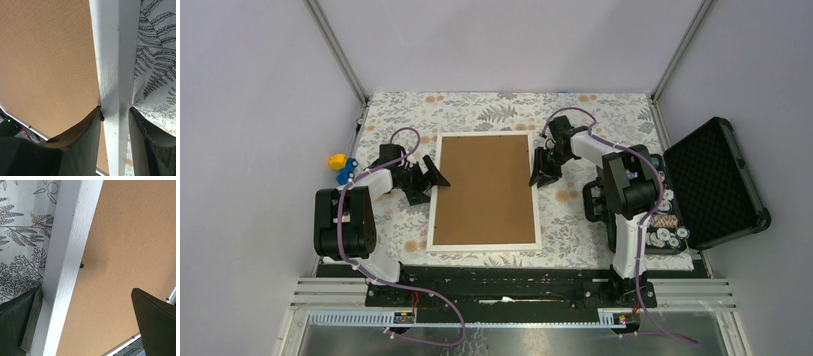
The estimated depth of the white rail near column 114, row 55 from the camera is 99 millimeters.
Between the point at column 46, row 56 and the point at column 100, row 36, the nearer to the camera turns out to be the point at column 100, row 36.
In this photo, of the point at column 154, row 12 and the point at column 150, row 85, the one closer to the camera is the point at column 154, row 12.
In this photo, of the point at column 134, row 70 and the point at column 36, row 126, the one closer to the camera is the point at column 134, row 70.
The vector from the point at column 118, row 12 to the point at column 154, row 12 has a length of 23 millimeters.
The point at column 118, row 12 appears at a camera distance of 82 millimeters.
